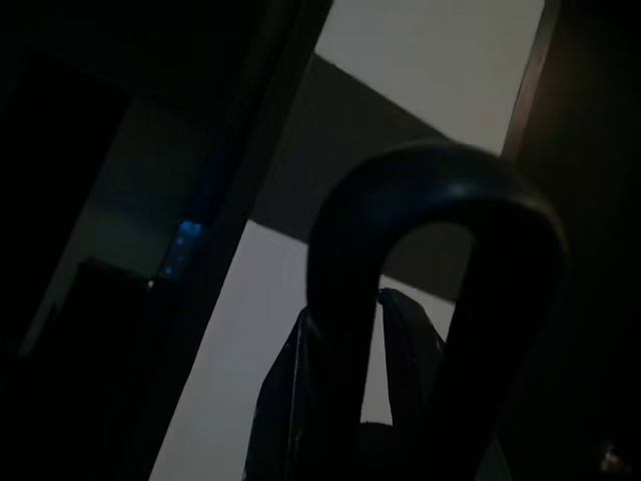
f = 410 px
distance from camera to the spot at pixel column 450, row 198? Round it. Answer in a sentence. The camera sees the spot at pixel column 450, row 198 at a depth of 4cm.
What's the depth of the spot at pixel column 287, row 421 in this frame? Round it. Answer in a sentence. The distance between the lens and the spot at pixel column 287, row 421 is 7cm.
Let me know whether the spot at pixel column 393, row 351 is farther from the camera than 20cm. no
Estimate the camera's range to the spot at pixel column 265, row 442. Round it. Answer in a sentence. The spot at pixel column 265, row 442 has a depth from the camera of 6cm.
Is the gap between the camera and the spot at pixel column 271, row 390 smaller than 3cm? no
